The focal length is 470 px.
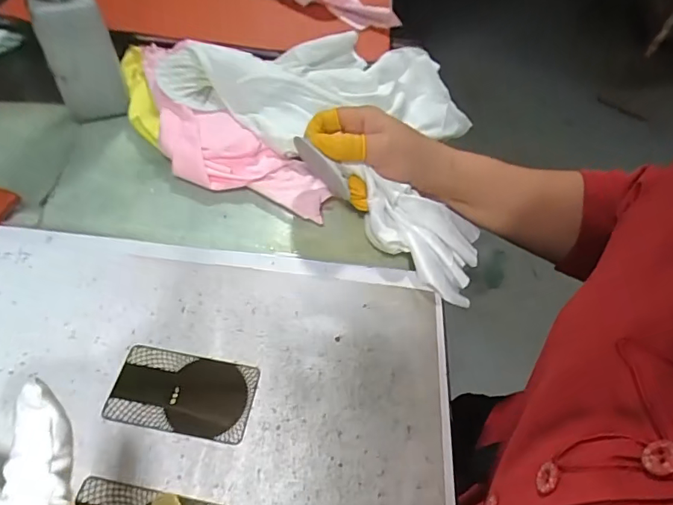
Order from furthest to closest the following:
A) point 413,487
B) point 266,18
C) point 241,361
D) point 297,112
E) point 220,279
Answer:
1. point 266,18
2. point 297,112
3. point 220,279
4. point 241,361
5. point 413,487

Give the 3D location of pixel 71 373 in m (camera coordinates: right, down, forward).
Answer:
(-0.167, 0.077, 0.297)

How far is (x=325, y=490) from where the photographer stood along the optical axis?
27.0cm

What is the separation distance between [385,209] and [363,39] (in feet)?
0.74

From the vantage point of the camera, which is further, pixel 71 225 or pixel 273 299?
pixel 71 225

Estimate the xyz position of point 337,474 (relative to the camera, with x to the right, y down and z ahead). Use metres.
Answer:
(0.000, 0.130, 0.275)

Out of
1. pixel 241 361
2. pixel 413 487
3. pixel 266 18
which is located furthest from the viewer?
pixel 266 18

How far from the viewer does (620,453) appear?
16.4cm

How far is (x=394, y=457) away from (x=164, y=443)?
13.7 centimetres

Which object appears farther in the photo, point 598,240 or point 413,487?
point 598,240

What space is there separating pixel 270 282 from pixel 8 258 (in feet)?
0.63

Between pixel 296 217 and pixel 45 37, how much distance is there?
247mm

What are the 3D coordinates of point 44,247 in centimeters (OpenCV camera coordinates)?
(-21.7, -0.3, 35.0)

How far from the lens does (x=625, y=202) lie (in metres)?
0.36

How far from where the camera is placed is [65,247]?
351 millimetres

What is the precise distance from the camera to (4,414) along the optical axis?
11.03 inches

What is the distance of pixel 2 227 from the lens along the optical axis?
35.9 centimetres

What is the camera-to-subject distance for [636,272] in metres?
0.20

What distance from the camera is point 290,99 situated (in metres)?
0.43

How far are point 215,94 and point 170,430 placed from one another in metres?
0.29

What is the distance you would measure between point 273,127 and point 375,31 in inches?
7.26

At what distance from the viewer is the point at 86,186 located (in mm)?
399

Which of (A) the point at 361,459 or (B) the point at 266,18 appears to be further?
(B) the point at 266,18
